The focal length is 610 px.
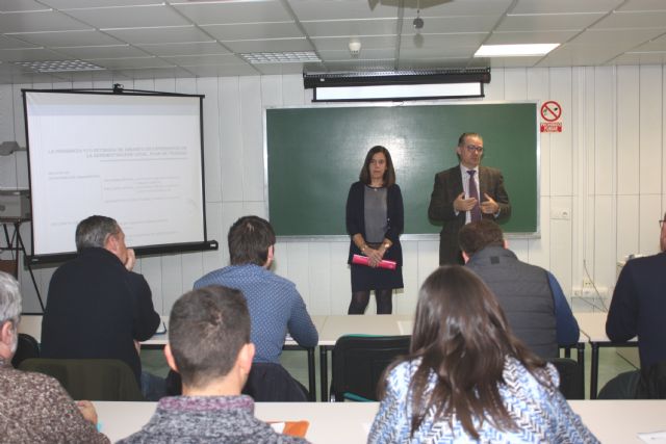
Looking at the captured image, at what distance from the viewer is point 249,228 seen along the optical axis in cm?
279

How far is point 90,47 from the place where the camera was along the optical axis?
15.2 feet

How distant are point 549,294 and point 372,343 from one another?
78 cm

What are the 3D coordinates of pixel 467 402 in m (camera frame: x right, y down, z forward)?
(0.29, 0.39, 1.32)

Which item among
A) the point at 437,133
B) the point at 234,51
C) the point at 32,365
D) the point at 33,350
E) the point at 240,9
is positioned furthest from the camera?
the point at 437,133

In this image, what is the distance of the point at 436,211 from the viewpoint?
4996 millimetres

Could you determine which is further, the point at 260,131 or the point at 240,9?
the point at 260,131

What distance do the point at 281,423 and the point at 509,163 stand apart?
4.41m

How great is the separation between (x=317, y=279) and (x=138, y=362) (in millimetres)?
3307

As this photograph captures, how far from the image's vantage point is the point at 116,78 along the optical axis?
19.5 ft

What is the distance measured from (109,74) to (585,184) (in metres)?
4.65

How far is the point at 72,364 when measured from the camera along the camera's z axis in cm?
232

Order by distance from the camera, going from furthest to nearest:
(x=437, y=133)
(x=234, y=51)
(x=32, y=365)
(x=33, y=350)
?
1. (x=437, y=133)
2. (x=234, y=51)
3. (x=33, y=350)
4. (x=32, y=365)

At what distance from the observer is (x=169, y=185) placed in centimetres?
566

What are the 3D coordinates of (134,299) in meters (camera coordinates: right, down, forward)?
(-0.90, 0.35, 2.75)

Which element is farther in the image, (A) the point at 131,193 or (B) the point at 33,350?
(A) the point at 131,193

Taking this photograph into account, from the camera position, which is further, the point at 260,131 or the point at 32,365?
the point at 260,131

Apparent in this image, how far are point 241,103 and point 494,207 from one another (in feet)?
8.84

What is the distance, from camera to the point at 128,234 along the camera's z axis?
5.52 m

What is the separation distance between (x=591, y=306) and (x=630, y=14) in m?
3.05

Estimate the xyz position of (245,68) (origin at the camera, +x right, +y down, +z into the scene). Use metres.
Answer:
(-0.81, -1.41, 5.58)

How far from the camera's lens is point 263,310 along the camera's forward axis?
2.50m

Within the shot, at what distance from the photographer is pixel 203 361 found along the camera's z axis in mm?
1260
